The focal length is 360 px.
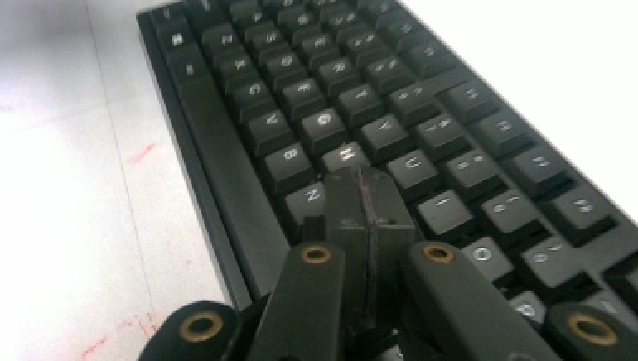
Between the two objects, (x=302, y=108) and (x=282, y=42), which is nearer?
(x=302, y=108)

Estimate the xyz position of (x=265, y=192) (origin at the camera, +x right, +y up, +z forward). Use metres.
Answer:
(-0.019, -0.004, 0.129)

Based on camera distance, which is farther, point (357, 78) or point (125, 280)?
point (357, 78)

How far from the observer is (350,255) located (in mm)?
77

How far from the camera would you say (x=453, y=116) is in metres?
0.145

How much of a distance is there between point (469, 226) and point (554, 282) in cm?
2.8

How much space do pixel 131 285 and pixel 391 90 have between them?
0.125m

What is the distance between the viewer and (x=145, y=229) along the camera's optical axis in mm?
141

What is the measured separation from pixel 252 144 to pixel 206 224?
0.035 meters

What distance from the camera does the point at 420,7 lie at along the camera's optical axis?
0.211 m

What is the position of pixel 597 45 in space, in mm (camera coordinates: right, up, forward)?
(151, 73, 192)

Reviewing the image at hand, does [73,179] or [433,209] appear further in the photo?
[73,179]

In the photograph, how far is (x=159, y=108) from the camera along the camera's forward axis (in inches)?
6.86

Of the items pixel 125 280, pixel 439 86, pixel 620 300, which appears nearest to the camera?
pixel 620 300

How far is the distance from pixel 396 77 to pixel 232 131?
0.235ft

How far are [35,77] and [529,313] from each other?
0.795ft

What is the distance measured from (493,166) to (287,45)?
0.104 m

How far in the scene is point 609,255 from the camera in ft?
0.363

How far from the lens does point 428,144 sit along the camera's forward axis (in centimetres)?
13.3

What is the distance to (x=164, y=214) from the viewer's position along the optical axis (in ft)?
0.474

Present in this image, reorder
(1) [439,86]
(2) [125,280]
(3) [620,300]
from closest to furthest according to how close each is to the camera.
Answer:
(3) [620,300]
(2) [125,280]
(1) [439,86]

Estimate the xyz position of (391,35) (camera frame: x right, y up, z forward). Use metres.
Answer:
(0.034, 0.067, 0.166)

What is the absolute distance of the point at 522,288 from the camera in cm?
10.6
